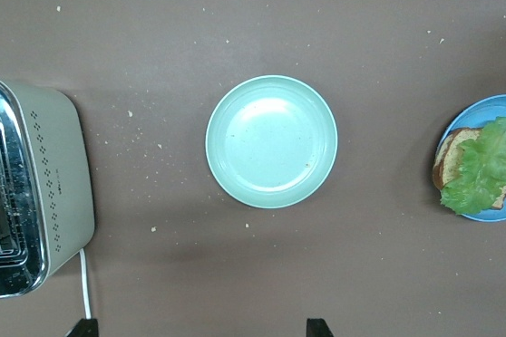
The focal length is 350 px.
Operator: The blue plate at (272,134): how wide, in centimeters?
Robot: 19.7 cm.
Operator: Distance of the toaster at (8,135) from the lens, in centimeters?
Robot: 35.8 cm.
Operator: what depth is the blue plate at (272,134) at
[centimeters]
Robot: 54.1 cm.
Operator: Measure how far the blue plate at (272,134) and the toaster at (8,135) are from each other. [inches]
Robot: 13.7 in.
